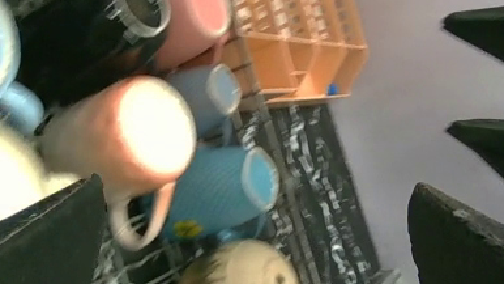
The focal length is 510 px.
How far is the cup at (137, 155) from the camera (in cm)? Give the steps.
True size ≈ 9.5 cm
Opposite edges: (85, 99), (173, 194)
Size in the image = √((173 - 85)² + (194 - 99)²) = 129 px
Distance = focal length × true size / size in the image = 510 × 9.5 / 129 = 37.6 cm
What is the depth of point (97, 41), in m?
0.358
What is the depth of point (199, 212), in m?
0.440
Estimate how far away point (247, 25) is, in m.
0.605
